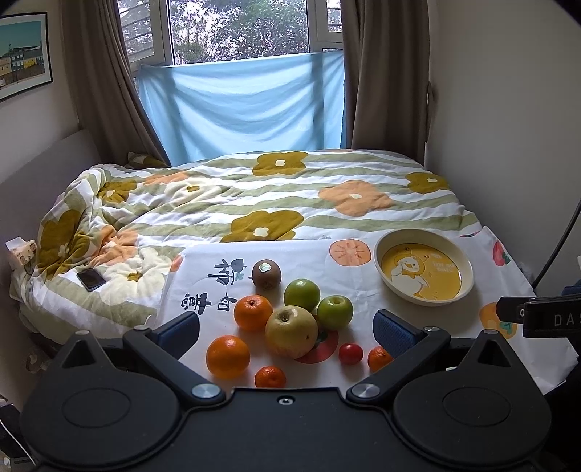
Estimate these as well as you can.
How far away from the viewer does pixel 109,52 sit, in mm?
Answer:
1002
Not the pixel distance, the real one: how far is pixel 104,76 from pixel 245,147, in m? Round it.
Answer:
1.08
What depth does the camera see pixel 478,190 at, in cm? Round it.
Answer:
102
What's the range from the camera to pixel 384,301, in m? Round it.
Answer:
0.42
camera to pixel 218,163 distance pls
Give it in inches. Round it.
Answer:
53
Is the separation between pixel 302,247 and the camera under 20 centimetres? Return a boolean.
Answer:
false
